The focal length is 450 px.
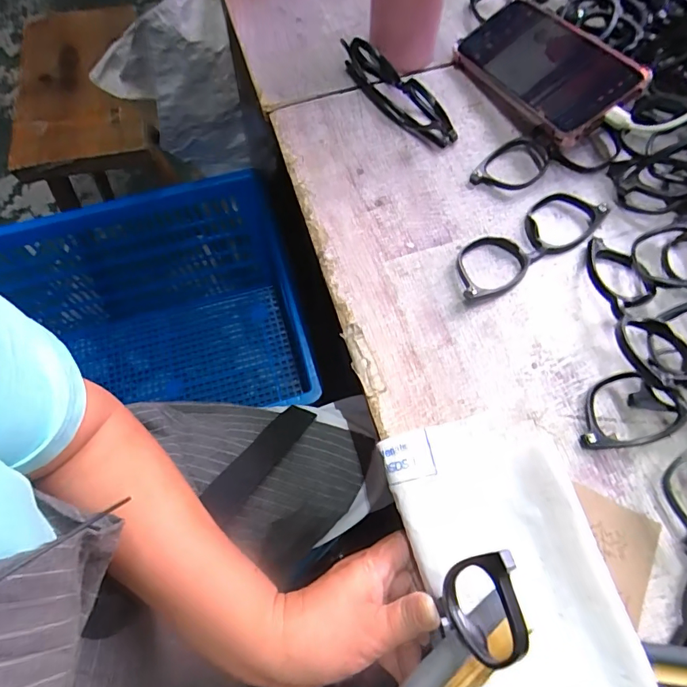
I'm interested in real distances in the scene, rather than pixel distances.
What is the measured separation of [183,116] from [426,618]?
668mm

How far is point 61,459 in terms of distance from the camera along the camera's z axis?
0.271 m

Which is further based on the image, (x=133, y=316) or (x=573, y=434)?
(x=133, y=316)

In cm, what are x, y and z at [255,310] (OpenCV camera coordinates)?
(-22.6, -8.4, 114.7)

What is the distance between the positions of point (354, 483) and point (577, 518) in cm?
22.7

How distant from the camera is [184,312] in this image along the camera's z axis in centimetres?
114.9

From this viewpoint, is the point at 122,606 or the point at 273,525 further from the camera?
the point at 273,525

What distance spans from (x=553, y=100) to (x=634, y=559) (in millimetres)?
351

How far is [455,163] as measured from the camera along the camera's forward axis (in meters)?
0.393

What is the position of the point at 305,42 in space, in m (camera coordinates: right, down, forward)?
(-0.040, -0.316, 0.470)

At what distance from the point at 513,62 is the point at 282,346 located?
81.3 cm

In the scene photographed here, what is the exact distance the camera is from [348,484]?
0.446m

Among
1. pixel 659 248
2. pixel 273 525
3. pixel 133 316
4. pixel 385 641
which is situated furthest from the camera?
pixel 133 316

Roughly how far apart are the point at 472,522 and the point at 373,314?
0.159 m

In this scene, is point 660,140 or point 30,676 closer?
point 30,676

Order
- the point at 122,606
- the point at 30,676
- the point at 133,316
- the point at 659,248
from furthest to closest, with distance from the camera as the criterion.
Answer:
the point at 133,316 > the point at 659,248 > the point at 122,606 > the point at 30,676

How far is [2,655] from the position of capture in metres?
0.161

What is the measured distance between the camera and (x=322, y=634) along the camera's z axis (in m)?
0.252

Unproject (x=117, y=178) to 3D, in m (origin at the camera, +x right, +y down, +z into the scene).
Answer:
(-0.672, -0.491, 1.327)

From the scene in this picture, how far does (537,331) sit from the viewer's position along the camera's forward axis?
332 millimetres

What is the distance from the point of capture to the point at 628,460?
11.67 inches

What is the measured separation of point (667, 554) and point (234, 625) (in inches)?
10.40

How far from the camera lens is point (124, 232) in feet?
2.818
